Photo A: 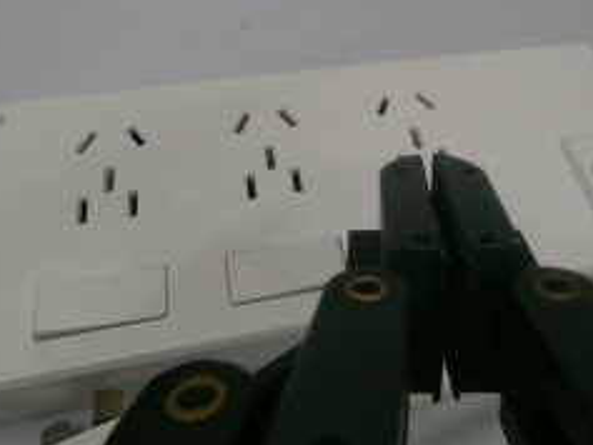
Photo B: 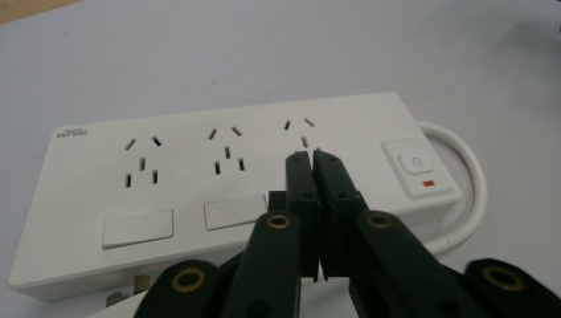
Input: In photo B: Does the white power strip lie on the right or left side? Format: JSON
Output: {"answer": "left"}
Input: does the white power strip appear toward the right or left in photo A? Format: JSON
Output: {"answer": "left"}
